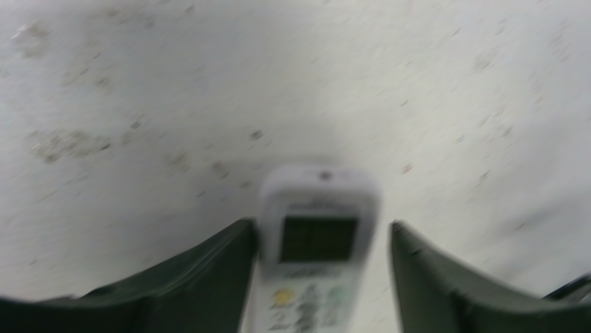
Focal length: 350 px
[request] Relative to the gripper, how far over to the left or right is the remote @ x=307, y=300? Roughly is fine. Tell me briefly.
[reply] It's 7 mm to the left.
